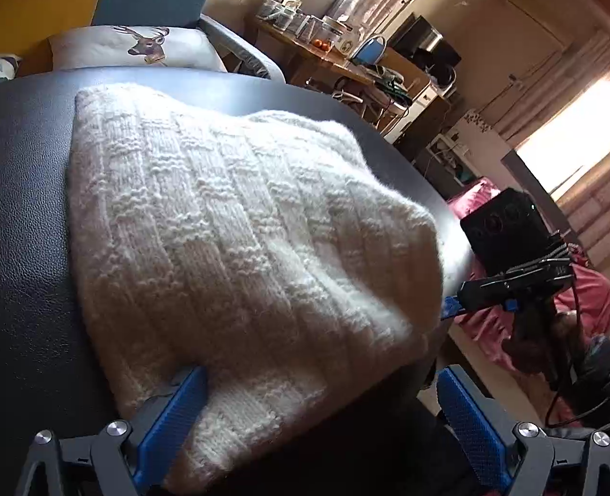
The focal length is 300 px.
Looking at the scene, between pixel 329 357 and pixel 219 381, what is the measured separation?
0.185 feet

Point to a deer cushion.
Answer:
(134, 45)

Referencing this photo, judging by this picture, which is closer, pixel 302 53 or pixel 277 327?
pixel 277 327

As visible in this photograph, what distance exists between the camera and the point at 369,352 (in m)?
0.150

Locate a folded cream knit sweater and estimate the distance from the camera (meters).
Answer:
(245, 230), 0.138 meters

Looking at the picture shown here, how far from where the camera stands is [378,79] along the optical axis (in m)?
1.532

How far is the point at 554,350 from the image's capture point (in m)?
0.168

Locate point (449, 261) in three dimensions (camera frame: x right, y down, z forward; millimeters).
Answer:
(253, 19, 476)

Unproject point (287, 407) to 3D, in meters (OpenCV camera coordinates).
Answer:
(-0.009, 0.076, 0.127)

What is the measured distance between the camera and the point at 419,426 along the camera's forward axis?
0.249m

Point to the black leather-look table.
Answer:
(9, 230)

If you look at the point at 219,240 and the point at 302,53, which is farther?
the point at 302,53

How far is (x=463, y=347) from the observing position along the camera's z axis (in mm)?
983

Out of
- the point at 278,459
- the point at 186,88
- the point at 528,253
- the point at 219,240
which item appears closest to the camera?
the point at 219,240

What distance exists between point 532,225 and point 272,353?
8.69 inches

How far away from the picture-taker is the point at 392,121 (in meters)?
1.866

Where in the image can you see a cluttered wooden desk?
(352,61)

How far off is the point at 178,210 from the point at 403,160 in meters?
0.679

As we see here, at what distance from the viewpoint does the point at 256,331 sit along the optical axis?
0.129m

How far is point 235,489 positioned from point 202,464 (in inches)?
2.31

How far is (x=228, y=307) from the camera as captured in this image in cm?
12.5
